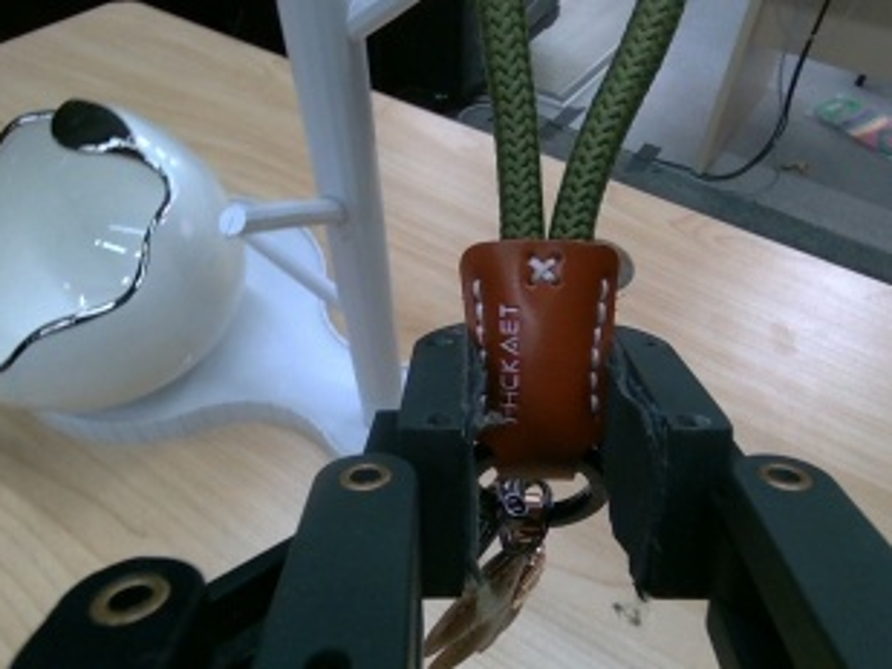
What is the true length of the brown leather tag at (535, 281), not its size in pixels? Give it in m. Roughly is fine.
0.03
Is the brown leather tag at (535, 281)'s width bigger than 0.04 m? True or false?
false
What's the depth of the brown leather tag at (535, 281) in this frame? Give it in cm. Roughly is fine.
9
